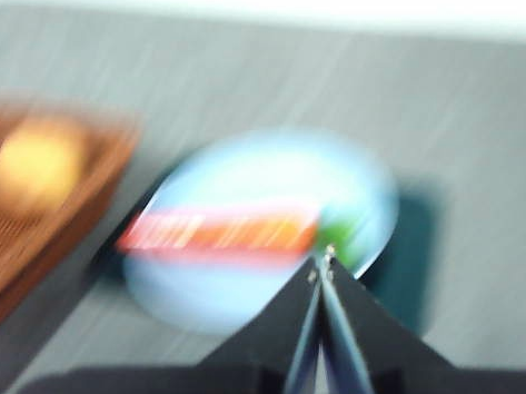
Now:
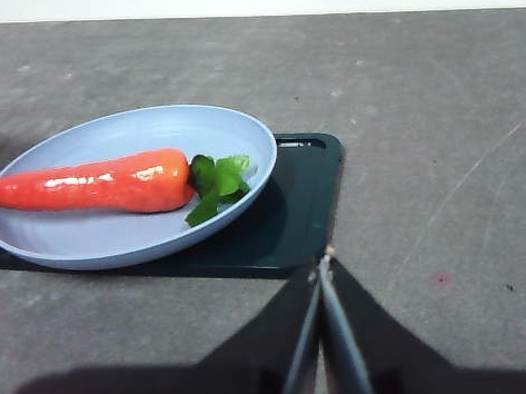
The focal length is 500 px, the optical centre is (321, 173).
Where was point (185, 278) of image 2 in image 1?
hidden
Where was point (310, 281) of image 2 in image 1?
on the gripper
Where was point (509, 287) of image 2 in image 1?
out of view
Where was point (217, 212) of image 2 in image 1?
hidden
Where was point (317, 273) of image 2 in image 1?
on the gripper
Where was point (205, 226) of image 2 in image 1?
hidden
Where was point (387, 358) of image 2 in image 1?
on the gripper
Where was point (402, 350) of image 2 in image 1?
on the gripper
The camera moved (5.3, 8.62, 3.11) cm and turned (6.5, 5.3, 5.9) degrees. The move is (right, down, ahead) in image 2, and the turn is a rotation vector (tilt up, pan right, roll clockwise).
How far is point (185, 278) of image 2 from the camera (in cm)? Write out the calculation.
In image 1: hidden, so can't triangulate
Estimated depth ≈ 30.5 cm
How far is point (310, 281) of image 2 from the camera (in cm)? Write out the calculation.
In image 1: it moves with the camera, so can't triangulate
Estimated depth ≈ 11.2 cm
